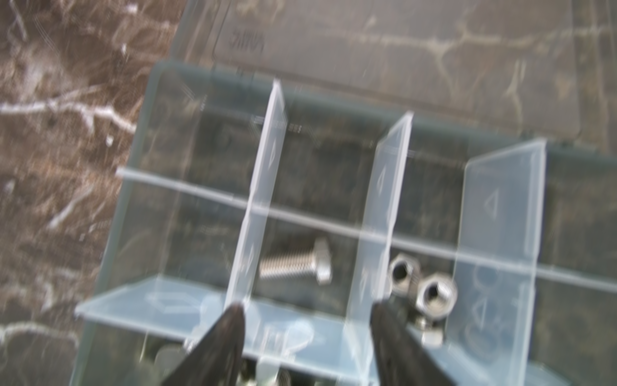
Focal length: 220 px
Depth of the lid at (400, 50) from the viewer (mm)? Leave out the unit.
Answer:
178
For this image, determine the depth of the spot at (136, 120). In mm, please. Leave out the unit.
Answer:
174
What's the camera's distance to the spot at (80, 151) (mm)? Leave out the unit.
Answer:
173
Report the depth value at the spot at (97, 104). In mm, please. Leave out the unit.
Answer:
176
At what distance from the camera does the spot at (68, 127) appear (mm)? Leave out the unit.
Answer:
174
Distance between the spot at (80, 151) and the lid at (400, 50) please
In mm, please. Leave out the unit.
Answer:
269
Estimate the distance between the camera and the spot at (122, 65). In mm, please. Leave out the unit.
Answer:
178
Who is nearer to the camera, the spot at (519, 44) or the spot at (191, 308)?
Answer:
spot at (191, 308)
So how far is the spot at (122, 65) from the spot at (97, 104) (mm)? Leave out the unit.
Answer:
35
